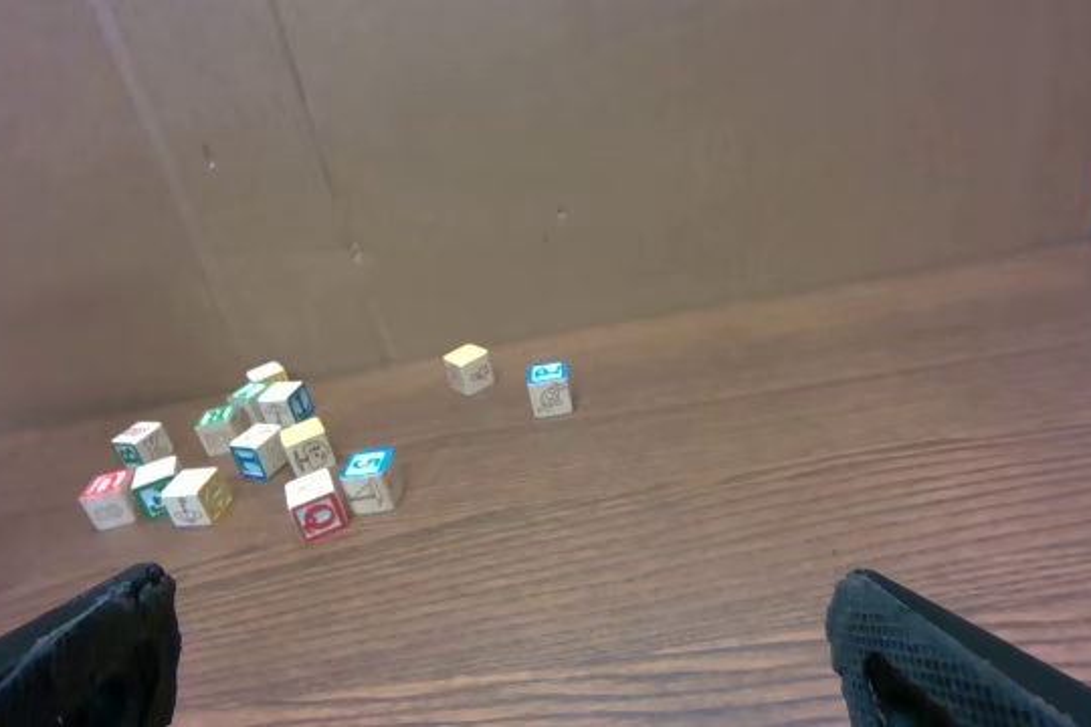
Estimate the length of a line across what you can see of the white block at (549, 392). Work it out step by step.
True span ≈ 3.8 cm
Edges: (545, 364), (552, 414)
Apparent span = sqrt((552 - 545)^2 + (414 - 364)^2) = 50 px
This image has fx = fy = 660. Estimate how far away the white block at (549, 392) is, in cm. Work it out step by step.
Depth = focal length * true span / apparent span = 660 * 3.8 / 50 = 50.2 cm
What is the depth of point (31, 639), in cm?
6.9
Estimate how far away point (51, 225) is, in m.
0.600
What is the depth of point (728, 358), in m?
0.511
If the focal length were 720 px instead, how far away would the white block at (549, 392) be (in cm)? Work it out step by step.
Depth = focal length * true span / apparent span = 720 * 3.8 / 50 = 54.7 cm
